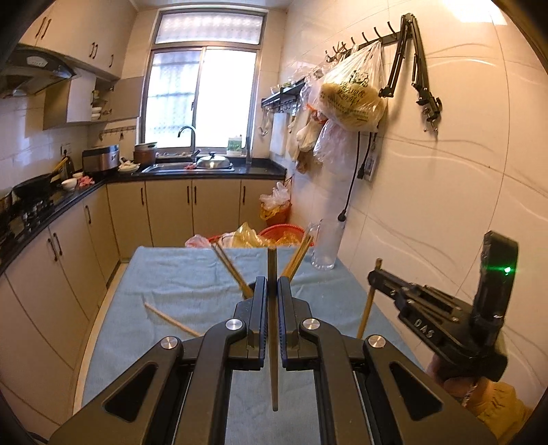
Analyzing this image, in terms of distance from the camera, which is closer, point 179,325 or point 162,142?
point 179,325

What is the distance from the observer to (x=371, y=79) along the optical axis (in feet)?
1.65

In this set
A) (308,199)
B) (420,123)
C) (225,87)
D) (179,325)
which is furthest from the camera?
(225,87)

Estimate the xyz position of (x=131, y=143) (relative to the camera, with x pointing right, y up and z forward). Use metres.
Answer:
(-1.366, 0.816, 1.586)

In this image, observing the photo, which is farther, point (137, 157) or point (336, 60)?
point (137, 157)

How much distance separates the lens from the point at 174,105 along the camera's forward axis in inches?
66.60

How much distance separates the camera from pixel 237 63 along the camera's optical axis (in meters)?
1.63

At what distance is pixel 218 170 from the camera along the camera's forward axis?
1.54 meters

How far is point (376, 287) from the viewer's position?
20.1cm

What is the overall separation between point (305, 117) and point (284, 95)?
1.336 ft

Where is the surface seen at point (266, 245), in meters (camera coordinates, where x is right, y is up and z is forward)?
(-0.029, -0.089, 1.076)

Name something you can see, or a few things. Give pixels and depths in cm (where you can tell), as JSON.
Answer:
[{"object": "counter", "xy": [51, 219]}, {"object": "red basket", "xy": [281, 230], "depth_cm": 116.6}, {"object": "wooden chopstick", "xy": [272, 369]}, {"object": "blue cloth", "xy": [192, 277], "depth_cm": 54.8}]

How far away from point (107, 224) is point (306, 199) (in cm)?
151.4

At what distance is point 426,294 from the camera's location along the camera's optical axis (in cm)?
18.1

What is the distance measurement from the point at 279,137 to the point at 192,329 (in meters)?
1.60

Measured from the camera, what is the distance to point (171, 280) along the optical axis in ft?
1.71

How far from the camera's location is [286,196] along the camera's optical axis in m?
1.40

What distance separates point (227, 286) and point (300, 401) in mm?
350
